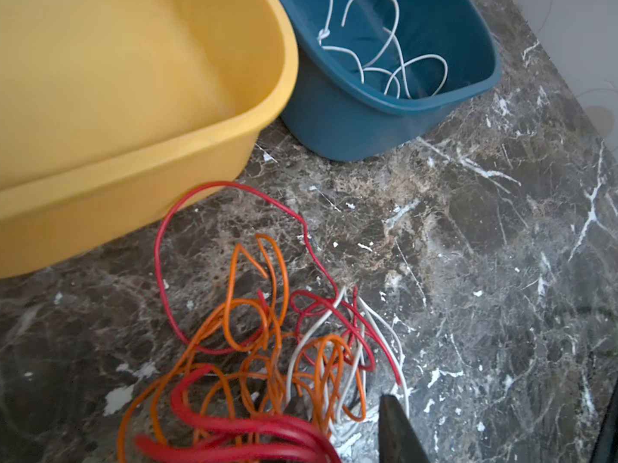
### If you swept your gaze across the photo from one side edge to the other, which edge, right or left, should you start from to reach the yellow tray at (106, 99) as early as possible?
left

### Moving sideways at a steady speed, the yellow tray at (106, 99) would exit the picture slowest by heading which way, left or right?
right

